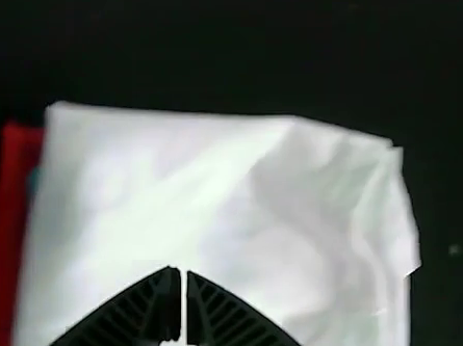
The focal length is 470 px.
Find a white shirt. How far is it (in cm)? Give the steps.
Position in the image: (230, 211)
Edge pixels: (28, 225), (407, 285)
Size in the image = √((407 − 28)² + (285 − 225)²) = 384 px
Real size ≈ 23.3 cm
Distance = focal length × real size ÷ size in the image = 470 × 23.3 ÷ 384 = 28.5 cm
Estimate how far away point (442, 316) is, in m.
0.311
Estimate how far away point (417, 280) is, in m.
0.314
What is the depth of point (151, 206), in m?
0.266
